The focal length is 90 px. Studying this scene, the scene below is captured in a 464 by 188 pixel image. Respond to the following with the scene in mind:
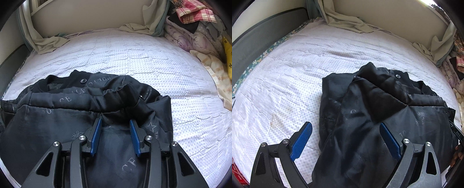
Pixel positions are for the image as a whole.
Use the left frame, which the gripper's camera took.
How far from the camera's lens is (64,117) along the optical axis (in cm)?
11.7

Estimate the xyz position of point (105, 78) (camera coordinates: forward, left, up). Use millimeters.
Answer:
(193, 20, 44)

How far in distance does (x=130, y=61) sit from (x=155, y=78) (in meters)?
0.102

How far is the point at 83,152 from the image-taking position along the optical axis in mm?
62

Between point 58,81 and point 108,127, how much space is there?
21.3 centimetres

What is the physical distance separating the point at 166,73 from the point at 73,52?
0.417 meters

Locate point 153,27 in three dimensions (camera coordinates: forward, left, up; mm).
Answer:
(442, -282, 509)

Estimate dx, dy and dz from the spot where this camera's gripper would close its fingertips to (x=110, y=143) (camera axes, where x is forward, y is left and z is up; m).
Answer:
(-0.027, 0.007, -0.021)

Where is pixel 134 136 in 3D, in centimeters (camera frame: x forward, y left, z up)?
(8.9, -2.2, -4.2)

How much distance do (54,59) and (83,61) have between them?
0.770ft

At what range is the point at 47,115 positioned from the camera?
0.115 m

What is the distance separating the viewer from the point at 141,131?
0.090m

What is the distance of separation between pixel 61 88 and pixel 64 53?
31.5 centimetres

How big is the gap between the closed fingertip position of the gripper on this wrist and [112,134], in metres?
0.021

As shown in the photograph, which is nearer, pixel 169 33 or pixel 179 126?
pixel 179 126

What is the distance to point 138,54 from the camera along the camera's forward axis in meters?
0.285

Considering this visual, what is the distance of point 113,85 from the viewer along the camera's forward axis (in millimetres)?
176

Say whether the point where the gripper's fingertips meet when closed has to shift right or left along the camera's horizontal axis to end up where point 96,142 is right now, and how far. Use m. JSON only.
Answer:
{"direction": "left", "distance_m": 0.020}

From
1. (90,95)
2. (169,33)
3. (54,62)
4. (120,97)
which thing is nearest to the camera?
(120,97)

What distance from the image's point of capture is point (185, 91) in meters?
0.178

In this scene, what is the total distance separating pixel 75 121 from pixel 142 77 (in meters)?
0.183

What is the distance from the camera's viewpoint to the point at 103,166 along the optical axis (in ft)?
0.260

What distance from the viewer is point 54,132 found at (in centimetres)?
10.5

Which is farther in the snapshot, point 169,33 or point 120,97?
point 169,33

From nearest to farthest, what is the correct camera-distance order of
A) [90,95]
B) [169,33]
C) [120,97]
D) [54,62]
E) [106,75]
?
[120,97]
[90,95]
[106,75]
[54,62]
[169,33]

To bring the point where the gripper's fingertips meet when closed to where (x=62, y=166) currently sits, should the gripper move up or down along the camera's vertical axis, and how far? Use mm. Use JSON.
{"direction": "down", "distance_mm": 23}

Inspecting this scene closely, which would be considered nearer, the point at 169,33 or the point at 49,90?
the point at 49,90
